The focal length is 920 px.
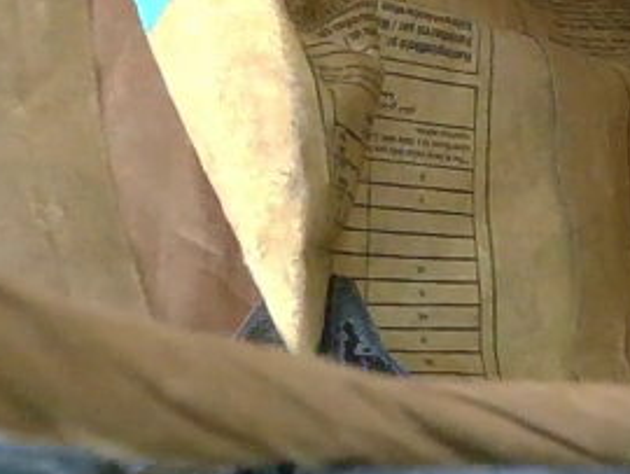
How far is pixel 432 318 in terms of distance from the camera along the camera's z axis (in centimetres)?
16.0

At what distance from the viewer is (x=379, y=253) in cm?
15.7

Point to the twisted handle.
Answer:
(549, 416)

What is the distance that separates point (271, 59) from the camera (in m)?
0.12

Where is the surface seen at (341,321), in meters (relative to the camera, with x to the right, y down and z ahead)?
(0.004, 0.011, 0.125)

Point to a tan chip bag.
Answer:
[502, 92]

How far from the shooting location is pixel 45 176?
0.899 feet

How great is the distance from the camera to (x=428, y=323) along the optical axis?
15.9cm

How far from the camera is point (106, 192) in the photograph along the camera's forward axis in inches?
11.03

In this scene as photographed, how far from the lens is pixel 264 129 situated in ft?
0.41

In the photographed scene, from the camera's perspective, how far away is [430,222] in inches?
6.44
